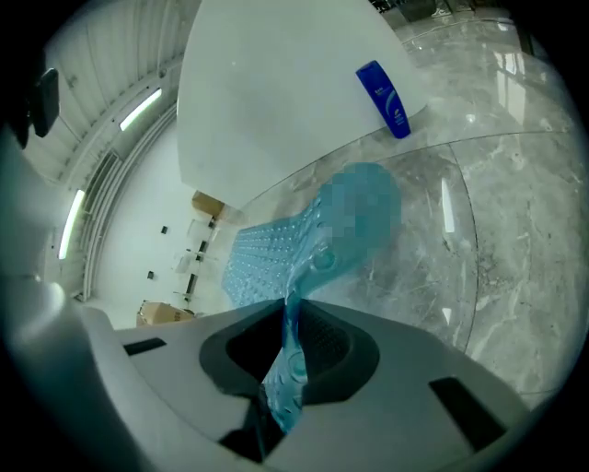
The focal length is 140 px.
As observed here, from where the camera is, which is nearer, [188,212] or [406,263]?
[406,263]

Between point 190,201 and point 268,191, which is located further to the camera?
point 190,201

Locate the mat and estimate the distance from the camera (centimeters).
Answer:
[277, 249], 45.9 centimeters

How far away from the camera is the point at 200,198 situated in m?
2.51

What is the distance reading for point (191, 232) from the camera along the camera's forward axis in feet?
7.97

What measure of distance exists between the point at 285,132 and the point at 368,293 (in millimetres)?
519

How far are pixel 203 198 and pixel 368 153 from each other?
3085 mm

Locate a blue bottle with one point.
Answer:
(383, 97)

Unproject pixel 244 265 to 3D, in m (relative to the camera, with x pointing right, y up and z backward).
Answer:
(-0.239, -0.152, -0.627)

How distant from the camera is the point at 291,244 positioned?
0.41 metres

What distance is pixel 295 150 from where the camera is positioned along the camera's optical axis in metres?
0.49

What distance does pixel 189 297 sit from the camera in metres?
2.56

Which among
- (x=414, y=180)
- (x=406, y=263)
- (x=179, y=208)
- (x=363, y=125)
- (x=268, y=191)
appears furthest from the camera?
(x=179, y=208)

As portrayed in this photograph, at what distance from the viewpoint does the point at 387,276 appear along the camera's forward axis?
0.19 meters

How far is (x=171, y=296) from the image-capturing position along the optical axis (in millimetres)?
2389

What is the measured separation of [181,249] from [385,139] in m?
3.84

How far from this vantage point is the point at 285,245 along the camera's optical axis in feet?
1.42

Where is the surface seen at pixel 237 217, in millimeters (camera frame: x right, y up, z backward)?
(-506, 142, -1180)

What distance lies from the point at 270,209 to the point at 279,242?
0.865 feet
